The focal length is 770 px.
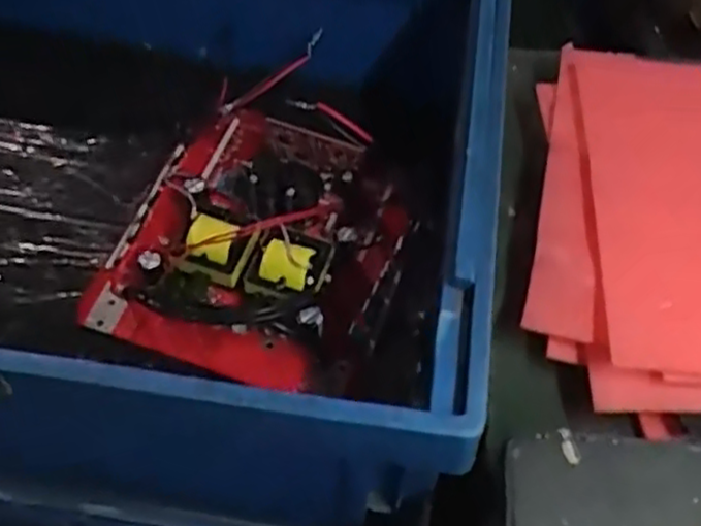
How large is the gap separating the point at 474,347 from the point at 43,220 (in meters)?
0.323

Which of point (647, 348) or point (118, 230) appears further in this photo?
point (118, 230)

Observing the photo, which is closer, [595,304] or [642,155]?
[595,304]

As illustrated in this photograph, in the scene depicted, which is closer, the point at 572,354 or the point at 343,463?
the point at 343,463

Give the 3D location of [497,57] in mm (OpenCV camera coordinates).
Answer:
(79, -111, 416)

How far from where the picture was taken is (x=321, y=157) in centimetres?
51.3

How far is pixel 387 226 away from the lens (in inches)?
20.54

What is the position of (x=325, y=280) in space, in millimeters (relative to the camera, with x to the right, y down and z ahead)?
(-15, 11, 478)

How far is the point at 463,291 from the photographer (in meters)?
0.351

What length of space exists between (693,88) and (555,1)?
860 mm

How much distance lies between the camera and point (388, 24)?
1.952 feet

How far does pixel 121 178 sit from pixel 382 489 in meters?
0.271

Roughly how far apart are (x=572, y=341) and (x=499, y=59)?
172 millimetres

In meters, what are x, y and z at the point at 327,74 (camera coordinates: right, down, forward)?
(-0.017, -0.138, 0.567)

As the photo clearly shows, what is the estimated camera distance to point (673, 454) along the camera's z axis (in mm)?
342

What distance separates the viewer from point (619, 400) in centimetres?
44.3

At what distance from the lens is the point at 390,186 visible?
1.739 ft

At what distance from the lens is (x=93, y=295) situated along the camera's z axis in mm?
478

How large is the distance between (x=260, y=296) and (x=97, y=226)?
0.411ft

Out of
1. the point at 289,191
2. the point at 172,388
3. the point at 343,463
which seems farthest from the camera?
the point at 289,191

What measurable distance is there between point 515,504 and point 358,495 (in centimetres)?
10.4

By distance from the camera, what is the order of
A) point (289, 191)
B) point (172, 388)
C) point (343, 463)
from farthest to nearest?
point (289, 191)
point (343, 463)
point (172, 388)

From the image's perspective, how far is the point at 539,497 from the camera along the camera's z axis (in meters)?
0.327
